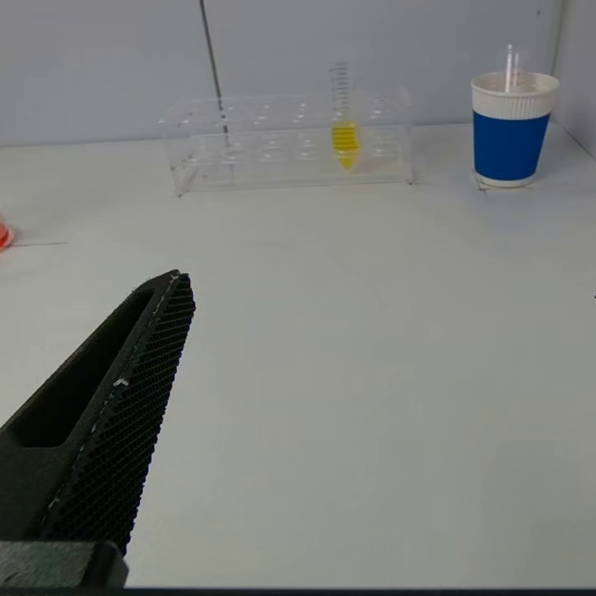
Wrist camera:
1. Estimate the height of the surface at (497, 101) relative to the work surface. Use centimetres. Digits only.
8.4
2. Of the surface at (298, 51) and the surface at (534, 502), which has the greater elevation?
surface at (298, 51)
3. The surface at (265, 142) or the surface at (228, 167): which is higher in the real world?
surface at (265, 142)
